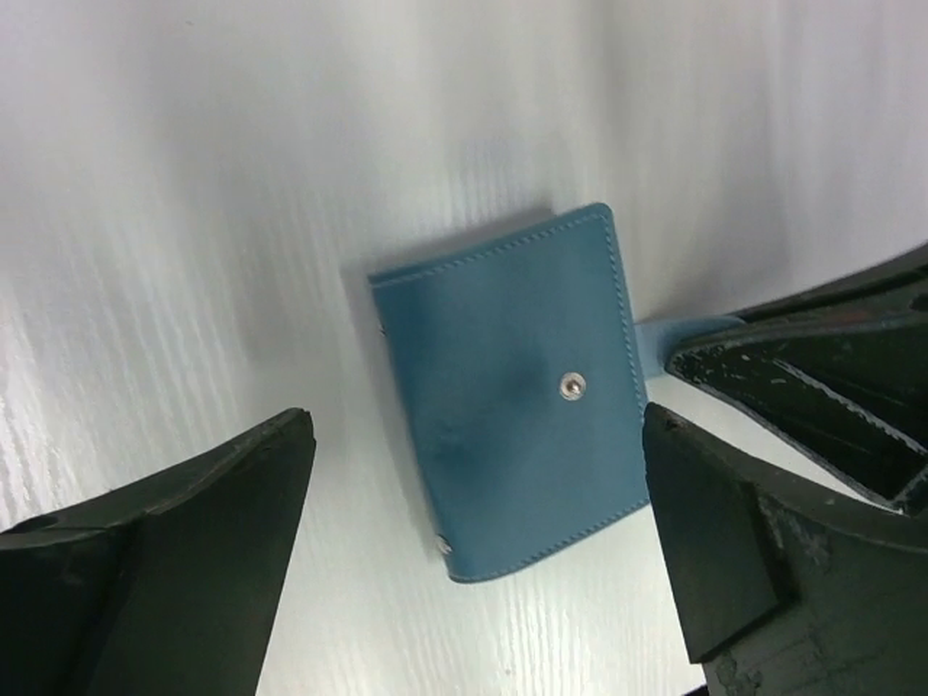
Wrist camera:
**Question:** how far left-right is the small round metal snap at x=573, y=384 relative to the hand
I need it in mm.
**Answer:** 31 millimeters to the right

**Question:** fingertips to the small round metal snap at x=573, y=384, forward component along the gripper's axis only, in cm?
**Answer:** 2.6 centimeters

